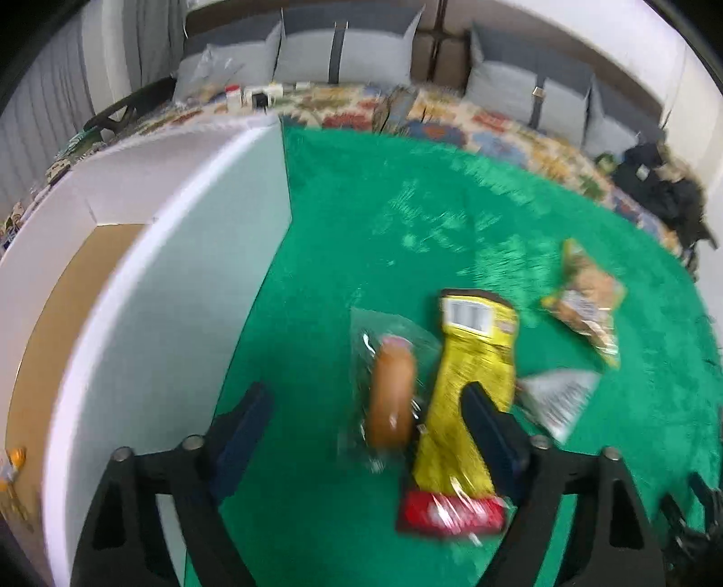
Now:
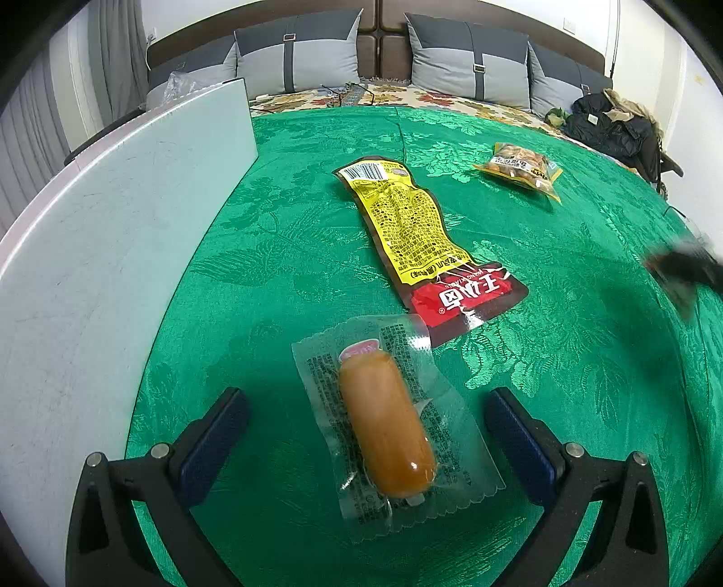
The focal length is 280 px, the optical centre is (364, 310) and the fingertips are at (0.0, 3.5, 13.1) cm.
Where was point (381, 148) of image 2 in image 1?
[447, 243]
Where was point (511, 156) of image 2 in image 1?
[584, 292]
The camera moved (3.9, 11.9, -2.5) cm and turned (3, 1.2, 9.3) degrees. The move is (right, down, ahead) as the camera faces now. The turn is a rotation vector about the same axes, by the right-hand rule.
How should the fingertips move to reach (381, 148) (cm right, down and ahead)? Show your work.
Match in image 1: (447, 243)
Lens distortion: too large to triangulate
Depth by eye ~ 26.8 cm
Right of the camera ~ 1.8 cm
Down from the camera ~ -17.7 cm
Offset = (right, down, depth) - fingertips = (1.8, -17.7, 26.8) - (0.0, 3.5, 13.1) = (1.8, -21.2, 13.7) cm
Between the fingers? no
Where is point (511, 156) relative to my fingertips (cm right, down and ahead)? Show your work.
Match in image 1: (584, 292)
Lens distortion: too large to triangulate
Depth by eye ~ 22.2 cm
Right of the camera ~ 14.8 cm
Down from the camera ~ -15.6 cm
Offset = (right, down, depth) - fingertips = (14.8, -15.6, 22.2) - (0.0, 3.5, 13.1) = (14.8, -19.1, 9.1) cm
Between the fingers? no
